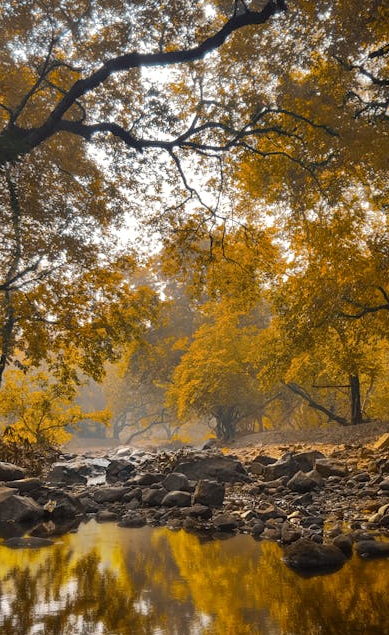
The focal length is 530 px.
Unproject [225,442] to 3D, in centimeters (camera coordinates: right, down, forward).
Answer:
(188, 751, 3192)

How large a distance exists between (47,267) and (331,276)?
31.3 ft

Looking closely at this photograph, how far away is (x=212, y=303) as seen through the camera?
30.9 meters

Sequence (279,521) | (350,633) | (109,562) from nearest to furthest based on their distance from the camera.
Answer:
(350,633)
(109,562)
(279,521)

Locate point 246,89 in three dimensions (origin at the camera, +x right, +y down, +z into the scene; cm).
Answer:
(126, -551, 1259)

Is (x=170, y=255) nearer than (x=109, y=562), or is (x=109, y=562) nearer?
(x=109, y=562)

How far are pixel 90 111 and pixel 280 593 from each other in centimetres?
1252

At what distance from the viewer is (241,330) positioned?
32212 millimetres

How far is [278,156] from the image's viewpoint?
12929 millimetres

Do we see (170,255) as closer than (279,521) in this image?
No

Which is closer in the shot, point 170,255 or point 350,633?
point 350,633

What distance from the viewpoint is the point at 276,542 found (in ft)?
22.0

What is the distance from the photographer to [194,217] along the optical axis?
49.3ft

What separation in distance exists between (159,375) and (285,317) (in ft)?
74.8

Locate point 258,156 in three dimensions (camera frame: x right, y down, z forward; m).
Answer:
(1.62, -4.07, 13.21)

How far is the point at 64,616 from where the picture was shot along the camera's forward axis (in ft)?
13.8

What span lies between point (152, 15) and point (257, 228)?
6.63 m

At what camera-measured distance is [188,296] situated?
4519 cm

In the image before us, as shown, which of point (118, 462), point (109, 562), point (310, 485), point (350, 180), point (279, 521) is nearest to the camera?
point (109, 562)

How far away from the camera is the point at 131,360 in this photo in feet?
135

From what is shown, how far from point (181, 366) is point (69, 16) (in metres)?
24.6

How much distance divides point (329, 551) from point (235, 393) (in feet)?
87.8

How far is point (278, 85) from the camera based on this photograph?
1254 cm
